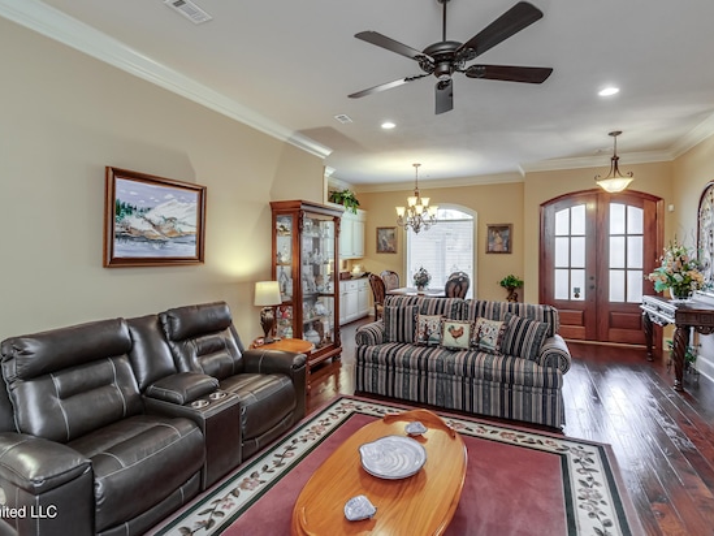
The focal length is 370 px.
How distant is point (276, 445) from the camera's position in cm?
290

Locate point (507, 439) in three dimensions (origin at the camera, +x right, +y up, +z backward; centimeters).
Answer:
(121, -137, -299)

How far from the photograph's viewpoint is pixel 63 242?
8.63ft

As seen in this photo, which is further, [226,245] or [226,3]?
[226,245]

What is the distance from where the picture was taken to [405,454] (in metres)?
2.01

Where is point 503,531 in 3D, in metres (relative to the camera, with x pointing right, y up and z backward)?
(0.79, -1.40, -1.99)

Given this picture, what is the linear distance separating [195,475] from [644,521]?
2.60 metres

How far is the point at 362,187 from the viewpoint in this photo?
343 inches

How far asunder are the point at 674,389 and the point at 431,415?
10.7 ft

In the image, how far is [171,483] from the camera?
6.79 feet

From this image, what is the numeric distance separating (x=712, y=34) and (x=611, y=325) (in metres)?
4.58

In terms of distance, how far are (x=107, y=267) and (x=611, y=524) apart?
3.69 meters

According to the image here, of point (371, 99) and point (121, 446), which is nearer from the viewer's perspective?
point (121, 446)

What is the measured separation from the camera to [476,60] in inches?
121

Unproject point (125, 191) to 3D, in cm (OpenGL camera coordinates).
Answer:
(-182, 60, -298)

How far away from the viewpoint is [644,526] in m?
2.04

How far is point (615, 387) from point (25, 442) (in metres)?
5.03

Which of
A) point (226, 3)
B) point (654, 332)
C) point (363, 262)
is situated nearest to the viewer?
point (226, 3)

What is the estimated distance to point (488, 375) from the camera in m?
3.40

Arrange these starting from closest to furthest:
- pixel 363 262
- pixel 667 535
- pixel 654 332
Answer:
pixel 667 535 < pixel 654 332 < pixel 363 262

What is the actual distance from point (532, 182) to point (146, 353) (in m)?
6.32

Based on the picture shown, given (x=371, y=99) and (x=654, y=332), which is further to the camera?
(x=654, y=332)

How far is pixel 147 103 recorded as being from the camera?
315 centimetres
